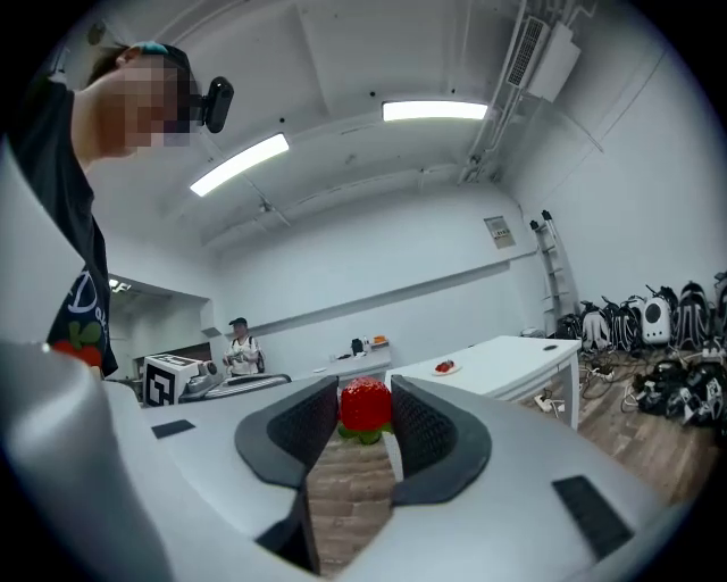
depth of the spot at pixel (341, 279) - 2.46 metres
closer one (the person near (241, 348), the spot at pixel (319, 354)) - the person near (241, 348)
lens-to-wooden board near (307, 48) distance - not in the image
lens-to-spot at pixel (225, 210) distance - 2.20 metres
